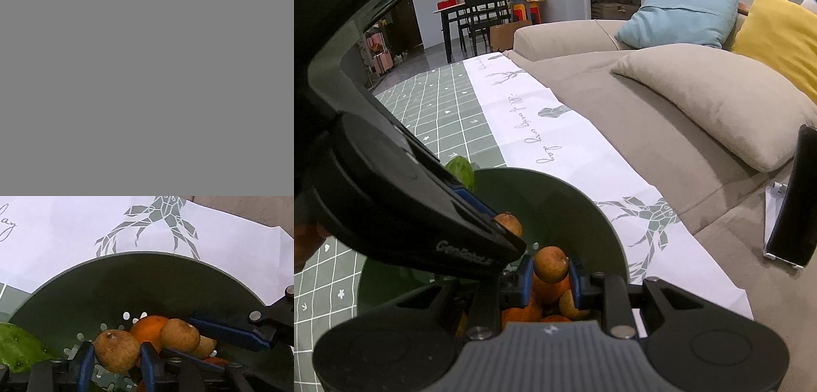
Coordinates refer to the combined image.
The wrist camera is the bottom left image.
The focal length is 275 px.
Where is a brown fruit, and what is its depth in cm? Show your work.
Position in the image: (117, 351)
Edge pixels: (114, 372), (118, 330)
Size in pixels = √((118 − 114)² + (372 − 330)²) = 42 px
Real size ≈ 2.4 cm
Depth = focal length × real size / size in pixels = 275 × 2.4 / 42 = 15.7 cm
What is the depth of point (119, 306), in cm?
21.4
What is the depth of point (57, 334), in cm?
20.0
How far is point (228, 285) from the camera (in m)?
0.17
